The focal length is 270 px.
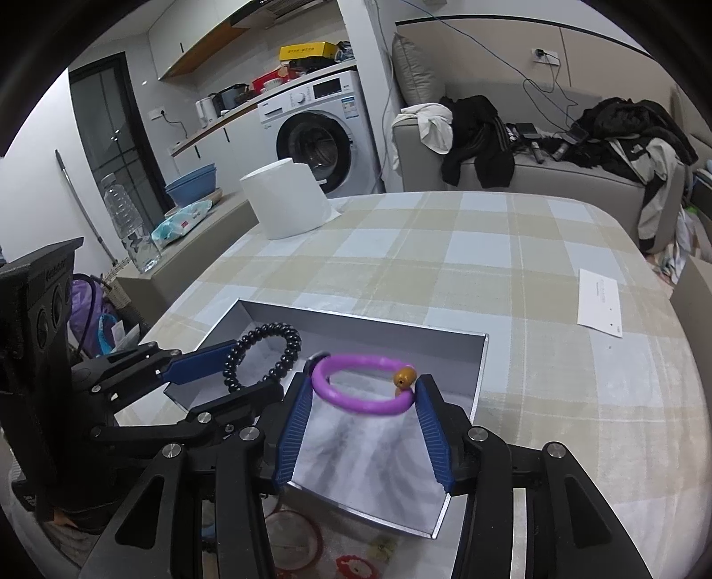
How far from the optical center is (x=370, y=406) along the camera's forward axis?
0.11m

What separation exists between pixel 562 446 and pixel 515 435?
3.69 inches

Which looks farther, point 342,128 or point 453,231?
point 342,128

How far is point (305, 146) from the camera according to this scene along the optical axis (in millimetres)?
1274

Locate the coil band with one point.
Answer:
(262, 357)

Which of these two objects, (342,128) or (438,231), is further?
(342,128)

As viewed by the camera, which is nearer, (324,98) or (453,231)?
(453,231)

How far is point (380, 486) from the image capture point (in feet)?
0.45

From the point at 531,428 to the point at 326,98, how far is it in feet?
4.68

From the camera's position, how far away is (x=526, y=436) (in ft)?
0.45

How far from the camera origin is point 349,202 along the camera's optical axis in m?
0.49

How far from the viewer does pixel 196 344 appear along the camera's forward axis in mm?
279

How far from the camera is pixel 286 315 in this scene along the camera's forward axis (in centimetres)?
18.7

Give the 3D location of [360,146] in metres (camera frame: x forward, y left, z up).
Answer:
(1.178, 0.018, 0.797)

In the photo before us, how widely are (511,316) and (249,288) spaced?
0.31 metres

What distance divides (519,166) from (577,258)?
80.7cm

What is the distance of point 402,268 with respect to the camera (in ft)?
0.97

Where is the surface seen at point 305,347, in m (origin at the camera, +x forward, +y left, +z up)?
(0.210, 0.046, -0.030)
